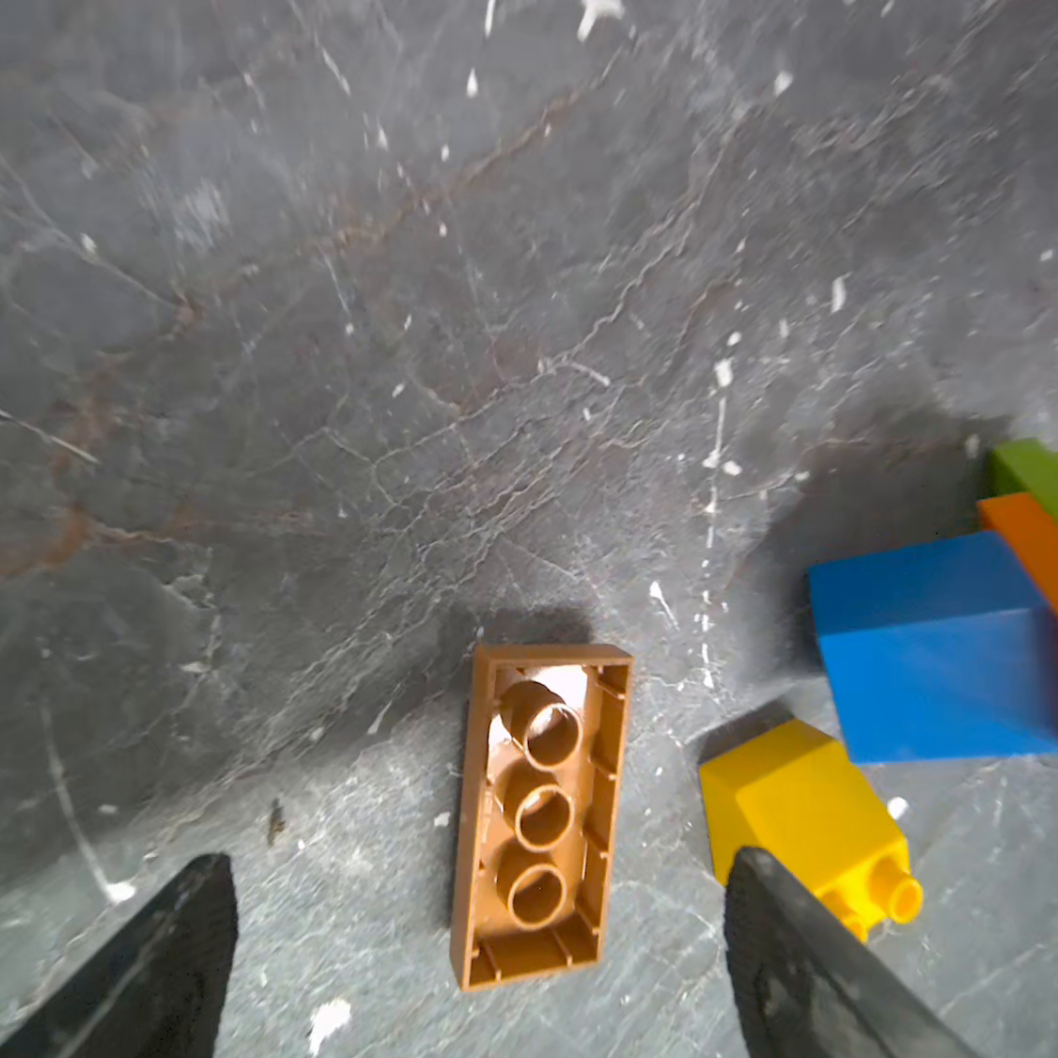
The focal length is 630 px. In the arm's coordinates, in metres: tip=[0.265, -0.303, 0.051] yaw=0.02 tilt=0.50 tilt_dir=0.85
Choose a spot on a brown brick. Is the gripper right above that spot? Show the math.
Brown brick: pixel (540, 816)
Where the gripper would land: (420, 790)
Offset right in the image: about 0.023 m
Offset up in the image: about -0.005 m
Image right, in the arm's axes = (cos(yaw), sin(yaw)) = (cos(0.02), sin(0.02)) = (1.000, 0.020)
Image up, in the arm's axes = (-sin(yaw), cos(yaw)) = (-0.020, 1.000)
Move = offset right * image right + offset up * image up = 0.023 * (1.000, 0.020) + (-0.005) * (-0.020, 1.000) = (0.023, -0.005) m
Goal = tip + move = (0.265, -0.303) + (0.023, -0.005) = (0.288, -0.308) m
Length of the move = sqrt(0.023^2 + (-0.005)^2) = 0.024 m
Lined up (within 0.02 m)? 0.024 >= 0.02, so no
